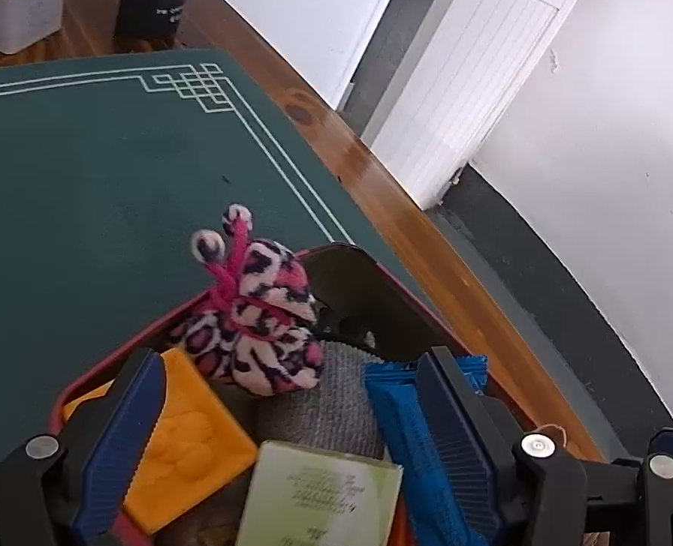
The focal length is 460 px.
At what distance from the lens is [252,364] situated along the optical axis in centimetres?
16.9

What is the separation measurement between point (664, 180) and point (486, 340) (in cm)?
125.0

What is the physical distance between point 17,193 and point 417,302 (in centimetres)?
24.5

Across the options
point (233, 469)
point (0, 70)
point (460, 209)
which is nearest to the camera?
point (233, 469)

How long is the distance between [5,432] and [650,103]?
5.096 ft

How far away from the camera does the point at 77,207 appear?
24.7 cm

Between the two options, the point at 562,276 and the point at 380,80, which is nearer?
the point at 380,80

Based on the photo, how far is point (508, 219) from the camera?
1585mm

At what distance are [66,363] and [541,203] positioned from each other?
61.50 inches

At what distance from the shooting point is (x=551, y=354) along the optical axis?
5.117 ft

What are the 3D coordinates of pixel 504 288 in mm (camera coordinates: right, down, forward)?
(629, 65, 1655)

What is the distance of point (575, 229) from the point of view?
1.417 meters

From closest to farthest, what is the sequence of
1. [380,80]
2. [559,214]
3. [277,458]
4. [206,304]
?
[277,458] < [206,304] < [380,80] < [559,214]

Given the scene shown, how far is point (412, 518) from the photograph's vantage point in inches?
6.41

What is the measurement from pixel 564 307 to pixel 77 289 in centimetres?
162.4

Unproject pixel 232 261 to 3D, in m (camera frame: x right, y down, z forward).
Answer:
(-0.039, -0.004, 0.170)

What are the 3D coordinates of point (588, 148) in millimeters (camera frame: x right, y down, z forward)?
(821, -377, 1293)

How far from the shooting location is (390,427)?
0.189m

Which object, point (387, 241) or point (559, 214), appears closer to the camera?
point (387, 241)

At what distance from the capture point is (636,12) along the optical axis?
1.006m

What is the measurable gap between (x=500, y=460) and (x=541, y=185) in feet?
5.159

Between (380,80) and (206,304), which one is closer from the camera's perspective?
(206,304)

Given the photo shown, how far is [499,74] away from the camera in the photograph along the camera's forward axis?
1145 millimetres
